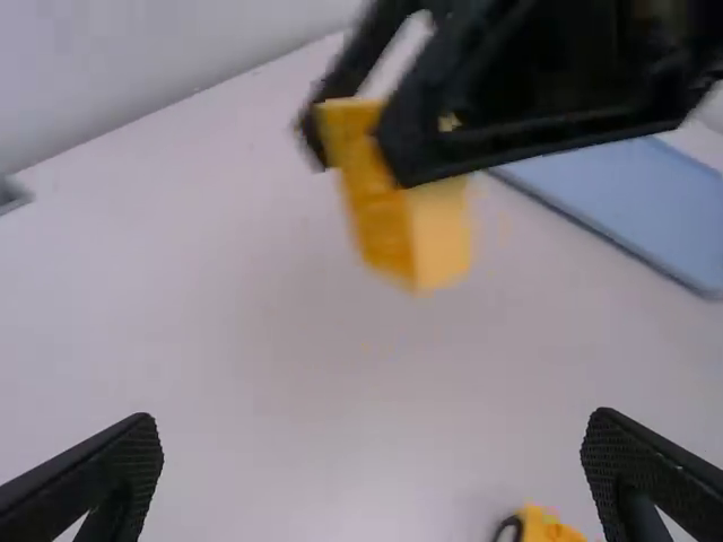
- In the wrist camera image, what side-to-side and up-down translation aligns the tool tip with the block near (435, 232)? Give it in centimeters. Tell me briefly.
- Shift 1.4 centimetres to the right and 3.7 centimetres up.
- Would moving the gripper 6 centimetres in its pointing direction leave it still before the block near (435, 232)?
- no
